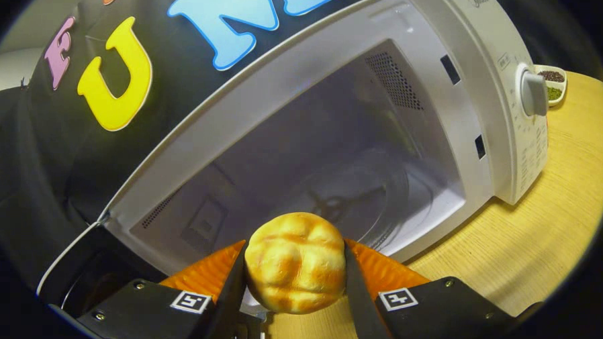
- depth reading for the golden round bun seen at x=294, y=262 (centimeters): 10.5
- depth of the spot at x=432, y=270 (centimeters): 16.6
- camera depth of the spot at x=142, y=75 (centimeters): 39.1
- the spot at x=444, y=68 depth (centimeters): 11.4
